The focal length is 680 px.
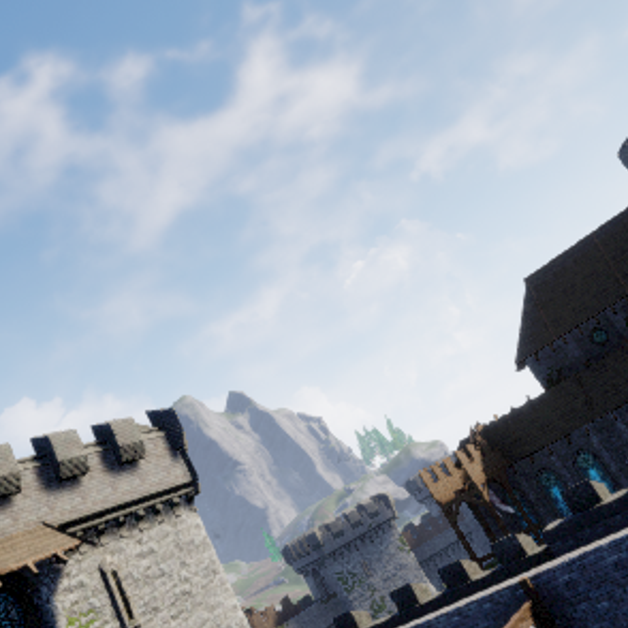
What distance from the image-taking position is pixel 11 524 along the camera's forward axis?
23.7 meters

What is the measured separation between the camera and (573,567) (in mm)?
25155

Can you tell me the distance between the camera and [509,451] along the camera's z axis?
5217 centimetres

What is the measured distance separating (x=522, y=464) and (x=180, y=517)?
30.3 m

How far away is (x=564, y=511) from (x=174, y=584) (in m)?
32.4

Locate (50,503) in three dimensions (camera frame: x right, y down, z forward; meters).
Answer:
(-10.01, 7.02, 25.19)

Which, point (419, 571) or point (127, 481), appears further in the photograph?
point (419, 571)

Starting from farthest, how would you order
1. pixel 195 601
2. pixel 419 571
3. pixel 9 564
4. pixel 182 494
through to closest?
pixel 419 571
pixel 182 494
pixel 195 601
pixel 9 564

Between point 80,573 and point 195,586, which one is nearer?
point 80,573

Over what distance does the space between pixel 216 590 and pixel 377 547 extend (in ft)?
179

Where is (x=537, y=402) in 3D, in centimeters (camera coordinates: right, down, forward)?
(1599, 629, 5218)

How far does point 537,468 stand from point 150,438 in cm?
3148

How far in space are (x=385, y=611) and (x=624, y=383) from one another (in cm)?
4265

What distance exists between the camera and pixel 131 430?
29.2 m

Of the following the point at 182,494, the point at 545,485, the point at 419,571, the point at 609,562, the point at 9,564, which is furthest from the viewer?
the point at 419,571

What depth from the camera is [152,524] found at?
2848cm

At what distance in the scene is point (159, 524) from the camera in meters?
28.6

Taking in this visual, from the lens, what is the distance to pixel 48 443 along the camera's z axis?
85.8 ft

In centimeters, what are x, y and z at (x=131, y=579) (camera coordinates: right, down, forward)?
(-719, 1018, 2636)

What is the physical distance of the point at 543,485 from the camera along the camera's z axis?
51.0m

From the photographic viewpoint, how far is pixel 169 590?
27.3m

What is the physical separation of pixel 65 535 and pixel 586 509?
20346 mm

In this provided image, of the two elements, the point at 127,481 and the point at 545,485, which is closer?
the point at 127,481
